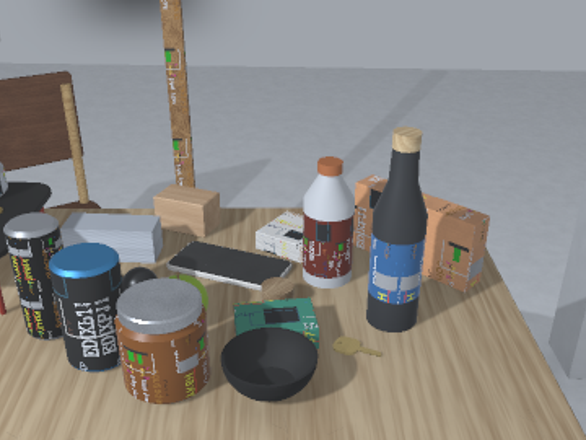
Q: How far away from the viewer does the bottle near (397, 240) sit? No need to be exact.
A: ~75 cm
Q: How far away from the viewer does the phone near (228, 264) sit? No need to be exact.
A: ~93 cm
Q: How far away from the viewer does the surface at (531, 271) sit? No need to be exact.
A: ~274 cm
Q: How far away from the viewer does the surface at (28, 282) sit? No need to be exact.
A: ~76 cm
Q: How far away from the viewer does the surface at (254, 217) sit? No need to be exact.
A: ~107 cm
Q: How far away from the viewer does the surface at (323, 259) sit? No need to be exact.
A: ~87 cm
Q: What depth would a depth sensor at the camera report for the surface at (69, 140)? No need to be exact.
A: ~212 cm
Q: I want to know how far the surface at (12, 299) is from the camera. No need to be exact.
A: ~87 cm
